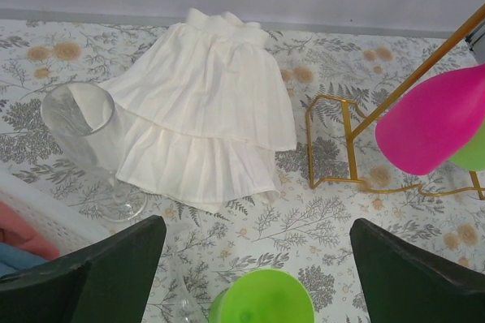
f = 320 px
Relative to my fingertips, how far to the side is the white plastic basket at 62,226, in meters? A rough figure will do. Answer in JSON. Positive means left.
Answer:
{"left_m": 0.20}
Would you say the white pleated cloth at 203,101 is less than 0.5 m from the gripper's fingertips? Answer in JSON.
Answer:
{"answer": true}
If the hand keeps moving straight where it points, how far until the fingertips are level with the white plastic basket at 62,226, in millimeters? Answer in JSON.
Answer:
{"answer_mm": 90}
